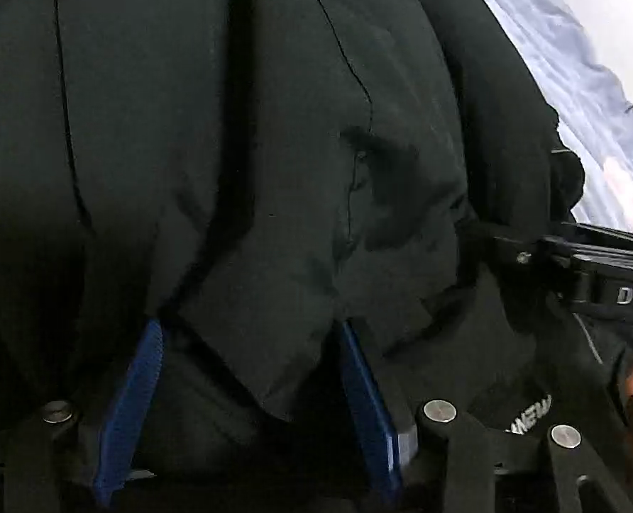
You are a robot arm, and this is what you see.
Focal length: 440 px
quick q: pixel (377, 96) farther from cam than pixel (29, 173)? Yes.
Does pixel (1, 490) lie beyond 4 cm of the camera? Yes.
What's the range from the camera to pixel (287, 311)? 10.7 cm.
How far is pixel (377, 96) from pixel (29, 173)? 9.9 cm.
Tell me the distance from the camera to pixel (35, 327). 9.3 cm.
Which is further into the scene, pixel (436, 112) or pixel (180, 323)? Pixel (436, 112).
Give the 3D distance separating pixel (35, 327) and pixel (436, 112). 14.5 cm.
